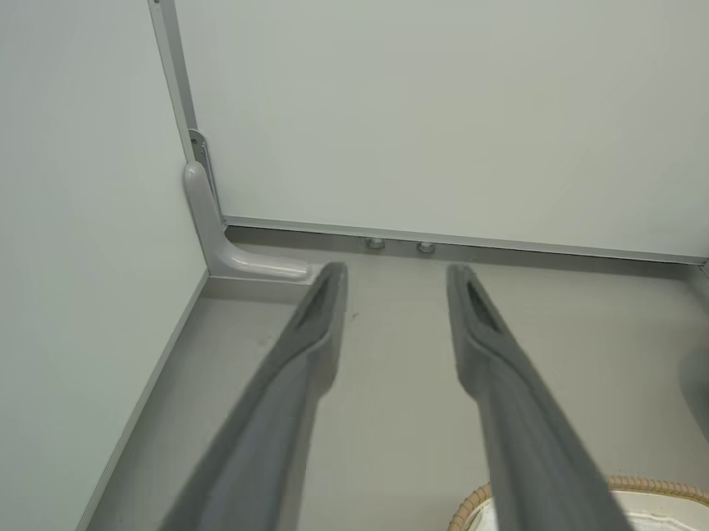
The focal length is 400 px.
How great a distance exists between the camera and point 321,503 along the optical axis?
1.531 ft

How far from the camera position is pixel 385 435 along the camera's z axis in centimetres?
52.5

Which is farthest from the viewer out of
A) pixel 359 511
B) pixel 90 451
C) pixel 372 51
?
pixel 372 51

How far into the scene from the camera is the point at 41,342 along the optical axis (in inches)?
12.22

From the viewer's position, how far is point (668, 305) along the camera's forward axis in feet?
2.333

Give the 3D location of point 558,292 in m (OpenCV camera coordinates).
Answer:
(0.385, 0.052, 0.727)

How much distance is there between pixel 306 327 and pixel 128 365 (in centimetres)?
42.3

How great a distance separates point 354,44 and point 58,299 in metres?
0.432

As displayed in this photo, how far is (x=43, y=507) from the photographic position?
32.7 cm

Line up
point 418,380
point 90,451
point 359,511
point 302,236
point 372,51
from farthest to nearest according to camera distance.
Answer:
point 302,236 > point 418,380 > point 372,51 > point 359,511 > point 90,451

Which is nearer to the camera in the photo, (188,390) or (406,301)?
(188,390)

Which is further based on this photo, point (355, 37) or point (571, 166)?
point (571, 166)

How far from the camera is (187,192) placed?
515 millimetres

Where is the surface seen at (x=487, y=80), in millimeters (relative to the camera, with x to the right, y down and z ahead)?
(182, -254, 527)

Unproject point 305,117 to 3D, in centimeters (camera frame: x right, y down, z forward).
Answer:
(-7.0, -21.6, 58.2)

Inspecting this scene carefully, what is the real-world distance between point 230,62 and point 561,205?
0.559m

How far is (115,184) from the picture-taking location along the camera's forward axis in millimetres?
378

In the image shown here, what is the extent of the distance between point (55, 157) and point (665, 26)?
26.71 inches

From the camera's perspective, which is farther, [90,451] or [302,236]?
[302,236]

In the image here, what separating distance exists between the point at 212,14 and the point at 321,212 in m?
0.322

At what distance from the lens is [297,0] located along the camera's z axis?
0.480m

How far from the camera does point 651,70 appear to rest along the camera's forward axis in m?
0.498

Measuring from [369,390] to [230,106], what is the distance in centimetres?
45.3
